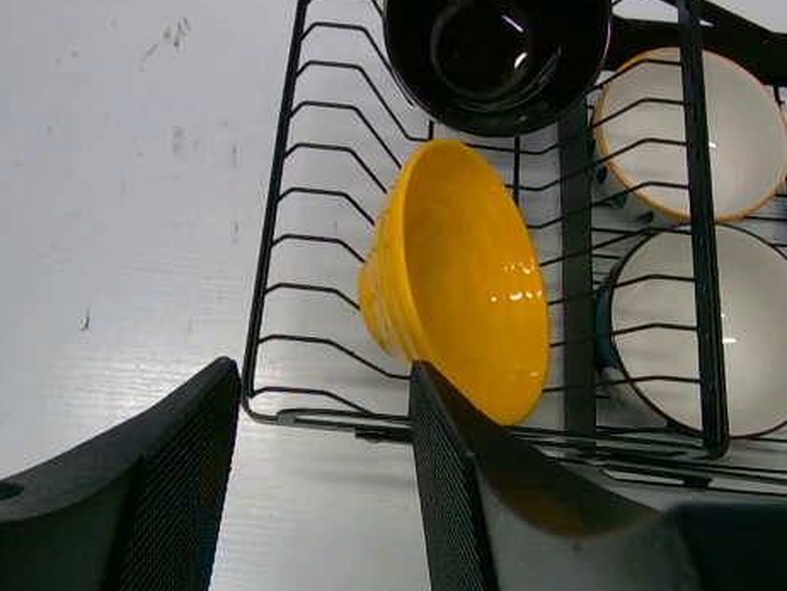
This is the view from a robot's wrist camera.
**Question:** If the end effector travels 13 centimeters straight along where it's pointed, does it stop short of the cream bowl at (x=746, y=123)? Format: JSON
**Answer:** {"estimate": true}

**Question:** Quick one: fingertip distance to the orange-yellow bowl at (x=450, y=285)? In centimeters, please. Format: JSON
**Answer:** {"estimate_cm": 17.0}

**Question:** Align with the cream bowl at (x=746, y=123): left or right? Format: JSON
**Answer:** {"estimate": "right"}

